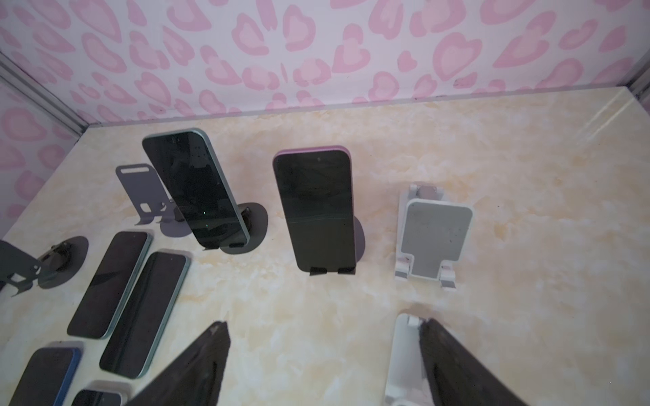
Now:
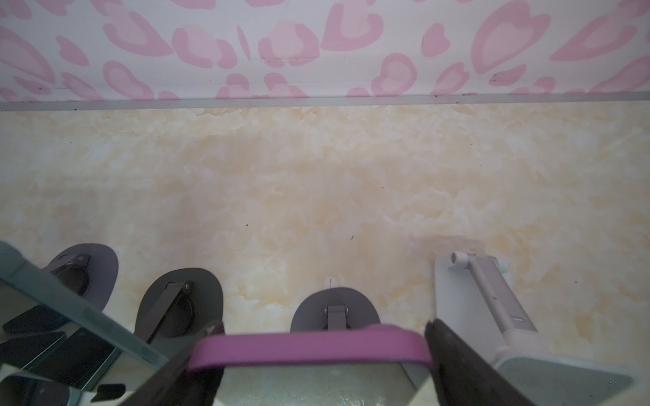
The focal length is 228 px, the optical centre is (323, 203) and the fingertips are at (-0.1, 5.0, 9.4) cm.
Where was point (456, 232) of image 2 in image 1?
[417, 179]
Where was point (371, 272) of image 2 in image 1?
[359, 203]
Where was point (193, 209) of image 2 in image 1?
[250, 172]
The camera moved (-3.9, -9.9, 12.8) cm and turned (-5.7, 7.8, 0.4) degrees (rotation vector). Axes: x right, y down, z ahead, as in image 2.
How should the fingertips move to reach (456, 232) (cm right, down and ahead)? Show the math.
In image 1: (417, 179)
Lens distortion: small
Without the rotation = (417, 179) rotated by (5.7, -7.8, -0.4) degrees = (383, 157)
Disparity in y = 157 - 232 = -75 px
Pixels from centre = 157 - 203 = -46 px
Depth = (focal length × move down - pixels from centre × move ahead) / disparity = (228 × (-9.9) - (-46) × 12.8) / (-75) = (-2257.2 - (-588.8)) / (-75) = -1668.4 / (-75) = 22.2 cm
Right of the camera ≈ 13.0 cm
Down from the camera ≈ 2.6 cm
From the fingertips = (right, down, depth) - fingertips = (13.0, 2.6, 22.2) - (-0.1, 5.0, 9.4) = (13.1, -2.4, 12.8) cm
Between the fingers? no
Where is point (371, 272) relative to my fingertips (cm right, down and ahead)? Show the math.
In image 1: (359, 203)
Lens distortion: small
Without the rotation = (359, 203) rotated by (5.7, -7.8, -0.4) degrees = (328, 180)
Disparity in y = 180 - 272 = -92 px
Pixels from centre = 180 - 203 = -23 px
Depth = (focal length × move down - pixels from centre × move ahead) / disparity = (228 × (-9.9) - (-23) × 12.8) / (-92) = (-2257.2 - (-294.4)) / (-92) = -1962.8 / (-92) = 21.3 cm
Right of the camera ≈ 4.5 cm
Down from the camera ≈ 6.1 cm
From the fingertips = (right, down, depth) - fingertips = (4.5, 6.1, 21.3) - (-0.1, 5.0, 9.4) = (4.6, 1.1, 11.9) cm
Between the fingers? no
